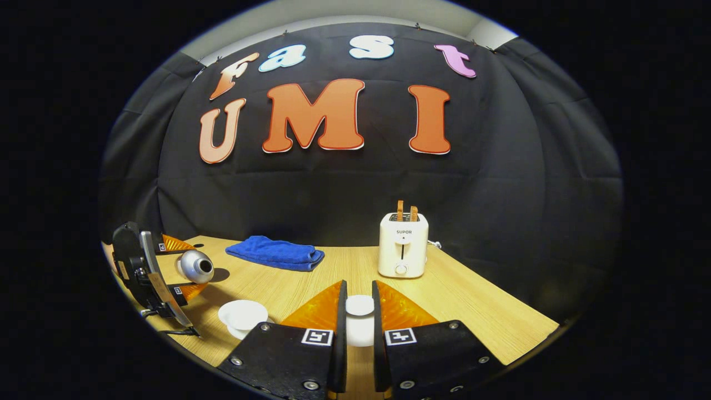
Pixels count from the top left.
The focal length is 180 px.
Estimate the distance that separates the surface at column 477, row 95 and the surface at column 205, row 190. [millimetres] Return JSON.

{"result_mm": 1381}

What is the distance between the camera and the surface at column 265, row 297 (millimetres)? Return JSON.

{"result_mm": 334}

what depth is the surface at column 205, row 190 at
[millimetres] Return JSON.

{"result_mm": 656}

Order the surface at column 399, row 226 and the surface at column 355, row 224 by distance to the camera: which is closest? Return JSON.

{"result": "surface at column 399, row 226"}

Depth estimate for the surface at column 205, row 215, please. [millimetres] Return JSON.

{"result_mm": 684}

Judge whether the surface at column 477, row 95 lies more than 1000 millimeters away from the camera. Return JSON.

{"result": false}

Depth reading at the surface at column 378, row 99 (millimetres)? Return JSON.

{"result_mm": 556}

